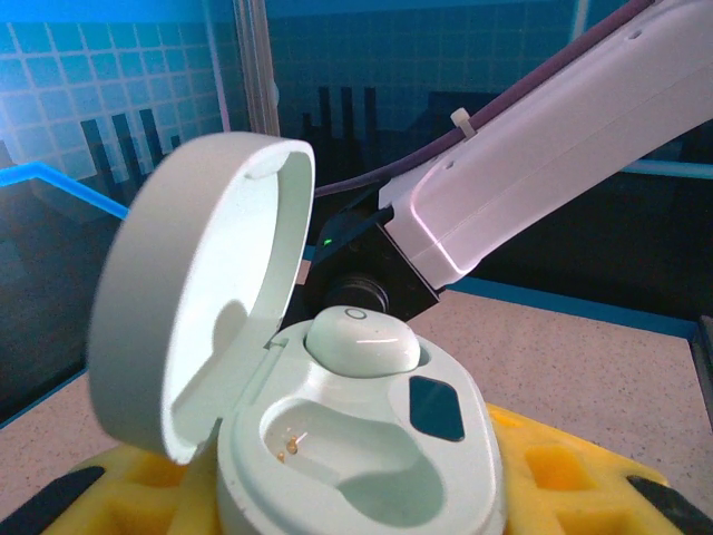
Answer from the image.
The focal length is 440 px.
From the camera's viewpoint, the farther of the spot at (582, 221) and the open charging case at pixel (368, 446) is the spot at (582, 221).
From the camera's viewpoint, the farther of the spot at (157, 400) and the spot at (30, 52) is the spot at (30, 52).
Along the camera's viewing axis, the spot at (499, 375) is 53 centimetres out.
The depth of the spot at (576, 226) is 63 centimetres.
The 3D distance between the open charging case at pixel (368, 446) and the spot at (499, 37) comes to 64 centimetres.
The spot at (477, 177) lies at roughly 21 centimetres from the camera.
